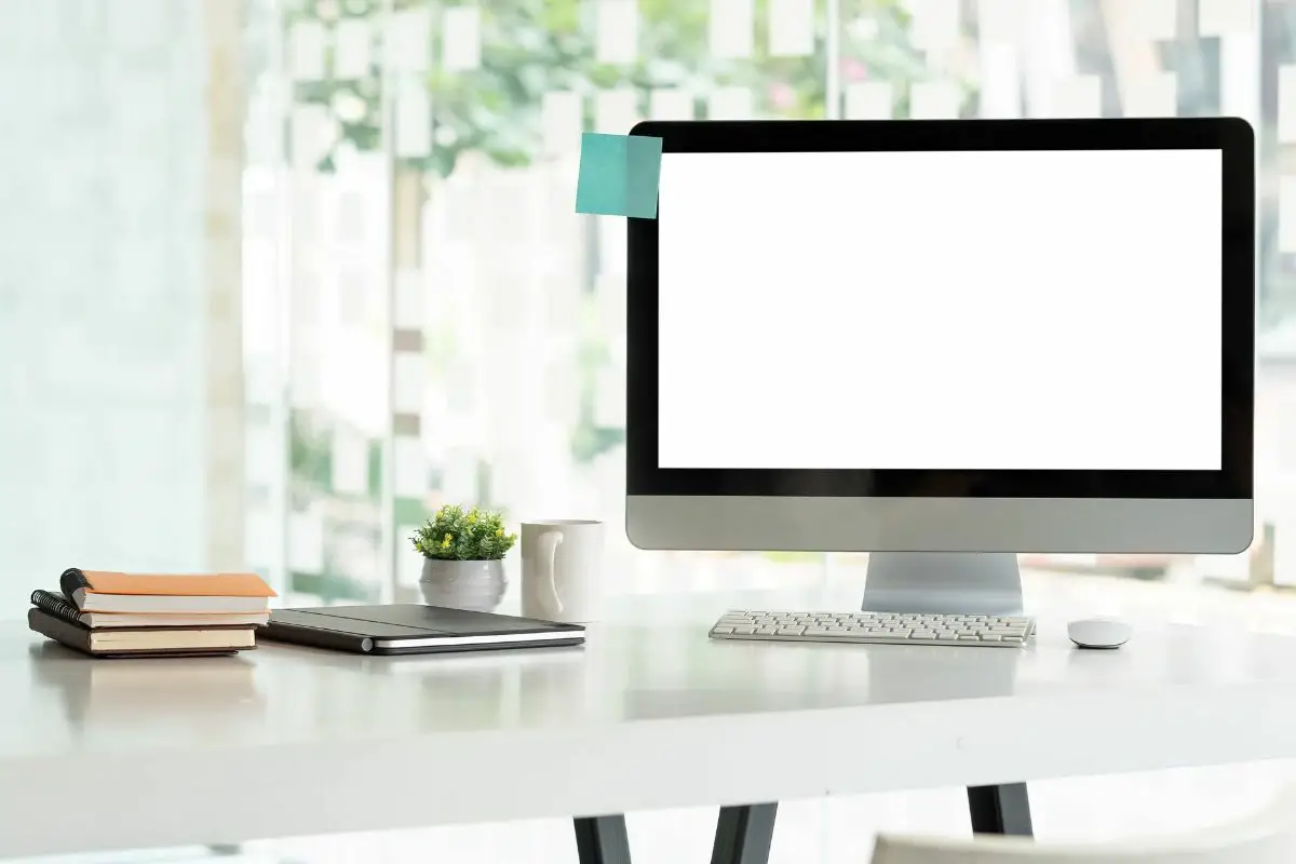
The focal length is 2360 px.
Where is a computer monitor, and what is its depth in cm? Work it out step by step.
Position in the image: (947, 348)
Edges: (631, 358), (1253, 332)
Apparent size = √((1253 - 631)² + (358 - 332)²) = 623 px
Physical size ≈ 56.4 cm
Depth = focal length × physical size / apparent size = 2360 × 56.4 / 623 = 213.7 cm
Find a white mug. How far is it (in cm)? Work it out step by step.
Position in the image: (563, 570)
Edges: (562, 520), (564, 623)
Apparent size = √((564 - 562)² + (623 - 520)²) = 103 px
Physical size ≈ 9.2 cm
Depth = focal length × physical size / apparent size = 2360 × 9.2 / 103 = 210.8 cm
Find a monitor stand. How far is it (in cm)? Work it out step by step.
Position in the image: (944, 583)
Edges: (864, 582), (1020, 584)
Apparent size = √((1020 - 864)² + (584 - 582)²) = 156 px
Physical size ≈ 14.2 cm
Depth = focal length × physical size / apparent size = 2360 × 14.2 / 156 = 214.8 cm
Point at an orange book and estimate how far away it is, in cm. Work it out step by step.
Position in the image: (164, 591)
Edges: (58, 585), (273, 593)
Apparent size = √((273 - 58)² + (593 - 585)²) = 215 px
Physical size ≈ 16.9 cm
Depth = focal length × physical size / apparent size = 2360 × 16.9 / 215 = 185.5 cm
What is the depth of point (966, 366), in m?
2.137
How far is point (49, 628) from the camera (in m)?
1.941
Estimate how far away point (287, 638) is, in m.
1.941
